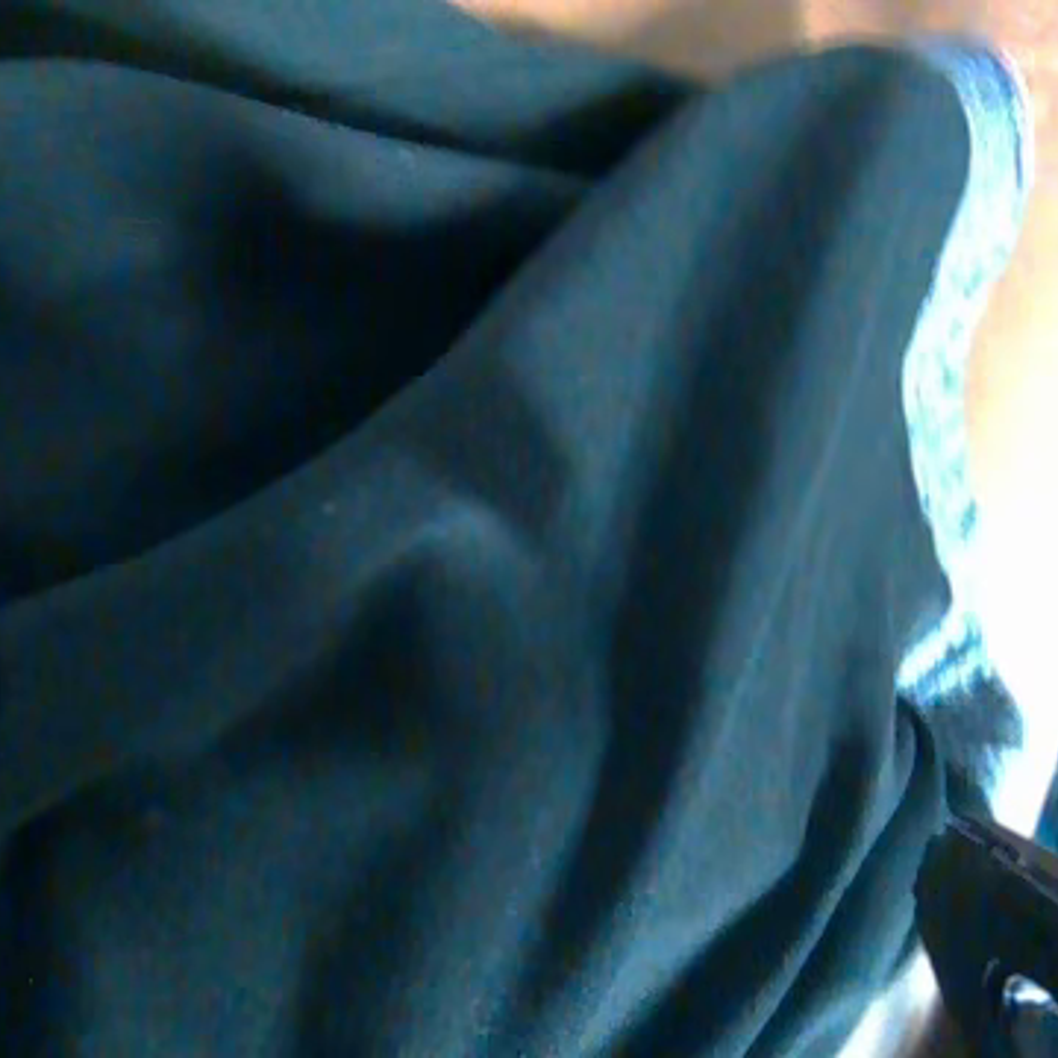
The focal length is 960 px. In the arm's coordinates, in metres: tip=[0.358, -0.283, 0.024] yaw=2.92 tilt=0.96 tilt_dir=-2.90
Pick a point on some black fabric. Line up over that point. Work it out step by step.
Black fabric: pixel (265, 392)
Going straight down, the gripper lands at: (358, 830)
Offset right in the picture: about 0.009 m, after correcting for the viewing angle (in raw pixels, the point is left of the landing spot)
Offset up in the picture: about 0.049 m
Picture right, in the arm's axes = (cos(yaw), sin(yaw)) = (cos(2.92), sin(2.92)) = (-0.976, 0.220)
Picture up, in the arm's axes = (-sin(yaw), cos(yaw)) = (-0.220, -0.976)
Move = offset right * picture right + offset up * picture up = 0.009 * (-0.976, 0.220) + 0.049 * (-0.220, -0.976) = (-0.020, -0.046) m
New position = tip + move = (0.358, -0.283) + (-0.020, -0.046) = (0.338, -0.329) m
Length of the move = sqrt((-0.020)^2 + (-0.046)^2) = 0.050 m
Already lined up (within 0.02 m)? 0.050 >= 0.02, so no
